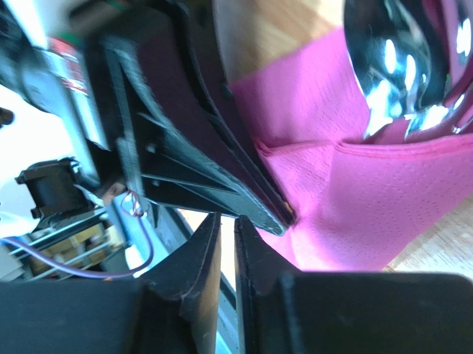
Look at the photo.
Which way must the spoon located at (411, 36) move to be centred horizontally in the photo, right or left?
(A) left (B) right
Answer: (A) left
Does the pocket located at (370, 193) lie to the left of the gripper?
(A) Yes (B) No
Answer: (B) No
Tell me whether the pocket located at (370, 193) needs to go down or up in the image to reach the spoon located at (411, 36).
(A) down (B) up
Answer: (B) up
